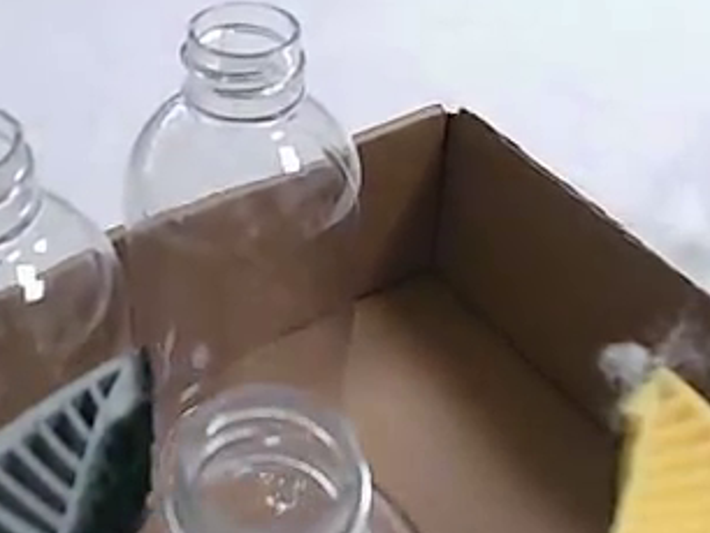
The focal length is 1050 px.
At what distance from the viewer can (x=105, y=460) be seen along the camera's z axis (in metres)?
0.109

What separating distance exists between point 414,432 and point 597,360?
52 mm

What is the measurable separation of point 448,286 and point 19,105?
17.9 centimetres

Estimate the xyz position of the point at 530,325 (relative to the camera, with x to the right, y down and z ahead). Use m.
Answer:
(0.050, 0.016, 0.311)

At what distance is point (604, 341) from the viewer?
0.944 feet

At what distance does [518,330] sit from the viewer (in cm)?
31.5

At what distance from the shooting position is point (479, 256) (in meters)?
0.320

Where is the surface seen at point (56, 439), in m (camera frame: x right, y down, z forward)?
(-0.030, 0.018, 0.106)

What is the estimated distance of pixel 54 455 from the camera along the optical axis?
0.342ft

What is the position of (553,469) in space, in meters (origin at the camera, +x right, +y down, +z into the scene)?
(0.051, 0.052, 0.289)

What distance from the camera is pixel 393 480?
282mm

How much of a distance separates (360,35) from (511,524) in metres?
0.229

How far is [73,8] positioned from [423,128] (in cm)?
20.6

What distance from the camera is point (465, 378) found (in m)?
0.310

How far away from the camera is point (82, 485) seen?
0.103 meters

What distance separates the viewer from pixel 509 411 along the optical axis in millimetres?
302

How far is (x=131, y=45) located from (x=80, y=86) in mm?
33

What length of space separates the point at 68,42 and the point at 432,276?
0.615ft
